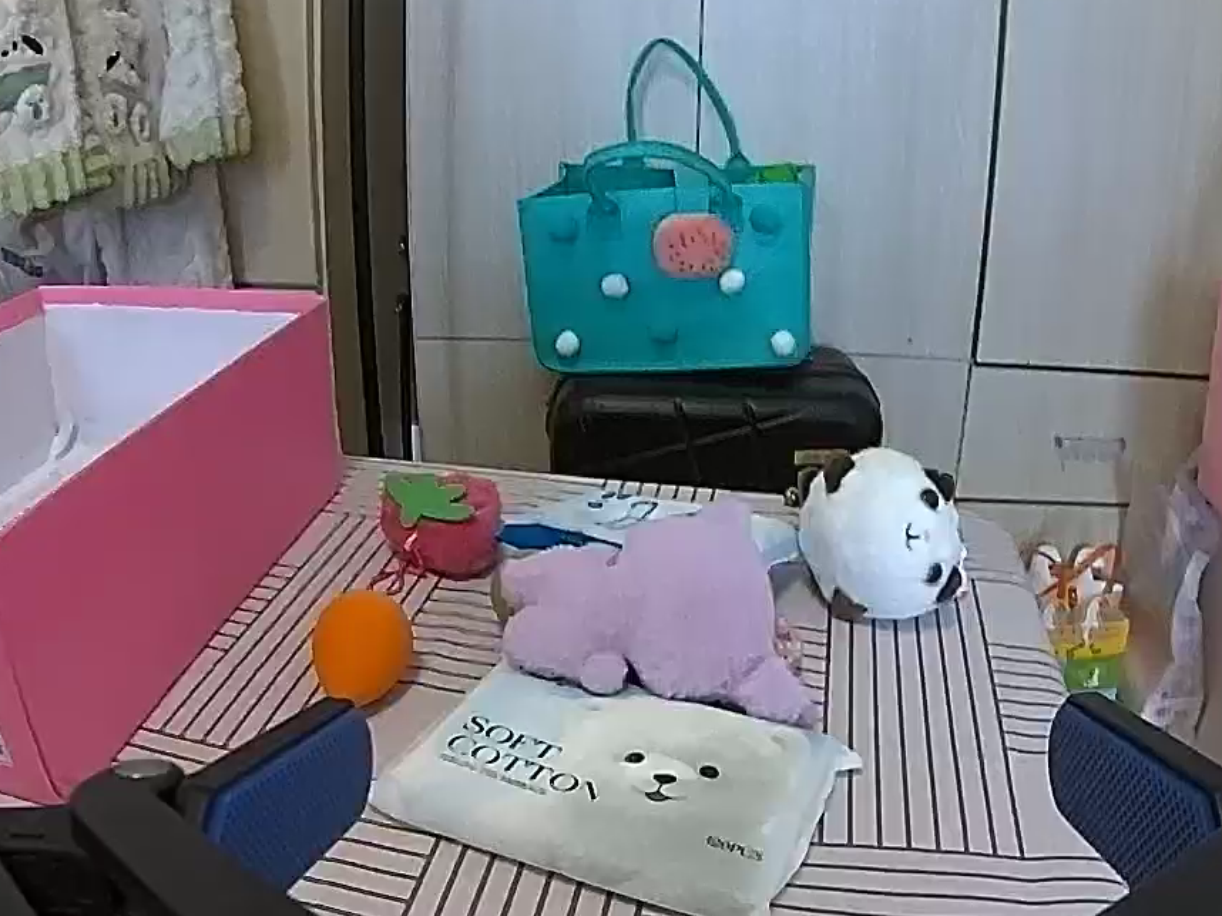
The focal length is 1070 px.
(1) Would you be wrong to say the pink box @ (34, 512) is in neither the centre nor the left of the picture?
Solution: yes
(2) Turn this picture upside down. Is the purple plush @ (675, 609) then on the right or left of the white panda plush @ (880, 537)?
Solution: right
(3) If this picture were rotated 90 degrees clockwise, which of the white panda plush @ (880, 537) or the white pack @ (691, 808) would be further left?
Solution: the white pack
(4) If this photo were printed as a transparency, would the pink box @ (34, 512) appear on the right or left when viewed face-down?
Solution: right
